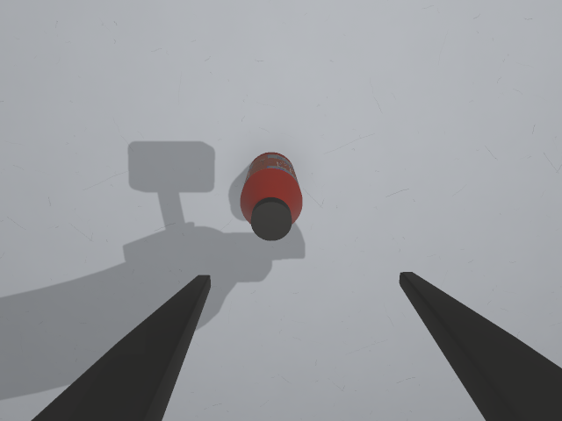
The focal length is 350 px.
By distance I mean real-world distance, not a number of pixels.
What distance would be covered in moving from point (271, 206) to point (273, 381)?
1.147ft

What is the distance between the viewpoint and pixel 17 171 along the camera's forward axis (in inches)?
15.65

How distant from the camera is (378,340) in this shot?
48.1 centimetres

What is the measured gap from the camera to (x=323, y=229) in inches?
16.87

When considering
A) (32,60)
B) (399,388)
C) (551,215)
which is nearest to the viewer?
(32,60)

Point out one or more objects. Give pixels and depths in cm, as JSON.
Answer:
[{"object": "bottle", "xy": [270, 196], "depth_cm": 26.7}]

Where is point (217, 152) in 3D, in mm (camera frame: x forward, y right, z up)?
(397, -72, 66)

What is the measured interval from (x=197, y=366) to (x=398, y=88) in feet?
1.439

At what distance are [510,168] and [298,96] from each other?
263 mm

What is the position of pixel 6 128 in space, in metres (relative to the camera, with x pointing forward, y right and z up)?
(0.383, -0.300, 0.090)

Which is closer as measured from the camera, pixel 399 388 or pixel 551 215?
pixel 551 215

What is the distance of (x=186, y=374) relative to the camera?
0.491 m

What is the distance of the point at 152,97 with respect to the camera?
37.7cm

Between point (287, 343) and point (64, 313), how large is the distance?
29.5 centimetres

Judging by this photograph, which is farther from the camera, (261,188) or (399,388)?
(399,388)

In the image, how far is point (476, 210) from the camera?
16.78 inches

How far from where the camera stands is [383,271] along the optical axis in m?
0.448

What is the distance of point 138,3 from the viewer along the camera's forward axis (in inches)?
13.75
